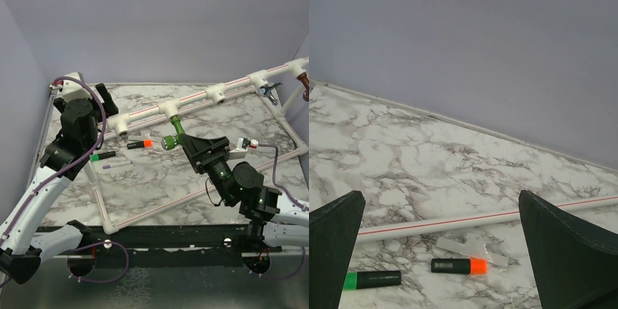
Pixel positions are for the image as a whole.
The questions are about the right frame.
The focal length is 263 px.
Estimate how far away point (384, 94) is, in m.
0.679
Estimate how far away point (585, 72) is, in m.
0.545
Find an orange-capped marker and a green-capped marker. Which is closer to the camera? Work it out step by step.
Orange-capped marker: pixel (459, 265), depth ≈ 48.2 cm
Green-capped marker: pixel (371, 278), depth ≈ 43.3 cm
Comparison: 43.3 < 48.2
Answer: green-capped marker
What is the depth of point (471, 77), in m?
0.600
